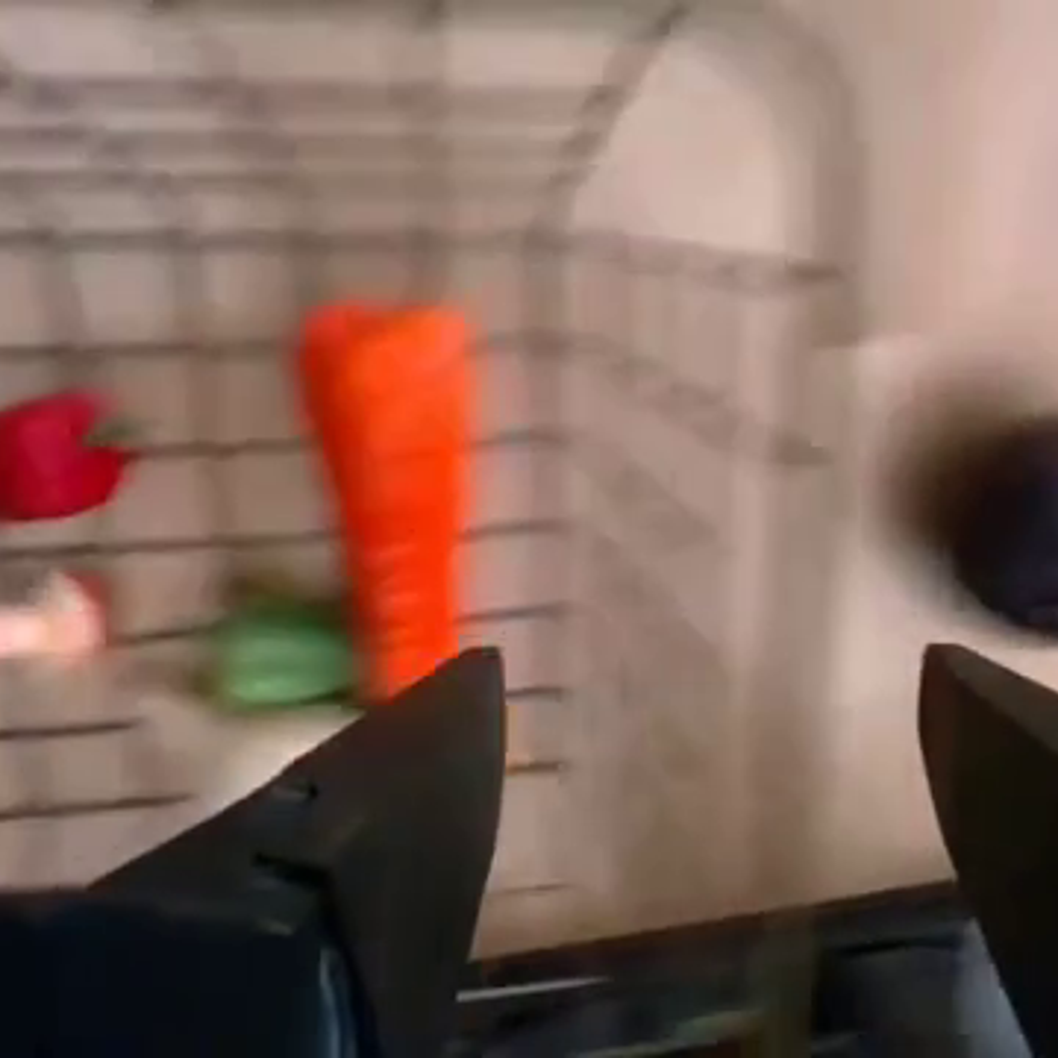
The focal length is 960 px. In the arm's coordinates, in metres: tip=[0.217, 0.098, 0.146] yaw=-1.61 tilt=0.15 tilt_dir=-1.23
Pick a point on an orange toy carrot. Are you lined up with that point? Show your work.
Orange toy carrot: at (395, 486)
Where the gripper would land: (578, 424)
Error right in the image: about -0.047 m
Error up in the image: about -0.007 m
Image right, in the arm's axes = (cos(yaw), sin(yaw)) = (cos(-1.61), sin(-1.61)) = (-0.039, -0.999)
Image up, in the arm's axes = (-sin(yaw), cos(yaw)) = (0.999, -0.039)
Move = error right * image right + error up * image up = -0.047 * (-0.039, -0.999) + (-0.007) * (0.999, -0.039) = (-0.005, 0.047) m
Target = tip + move = (0.217, 0.098) + (-0.005, 0.047) = (0.212, 0.145) m
Length of the move = sqrt((-0.005)^2 + 0.047^2) = 0.047 m
Lined up (within 0.02 m)? 0.047 >= 0.02, so no
